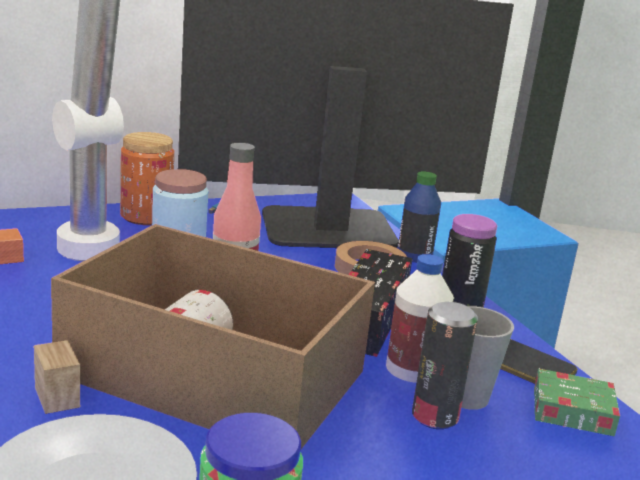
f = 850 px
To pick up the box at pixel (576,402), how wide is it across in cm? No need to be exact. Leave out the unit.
9

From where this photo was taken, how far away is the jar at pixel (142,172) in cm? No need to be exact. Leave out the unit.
136

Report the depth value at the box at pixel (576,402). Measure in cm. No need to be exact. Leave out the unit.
96

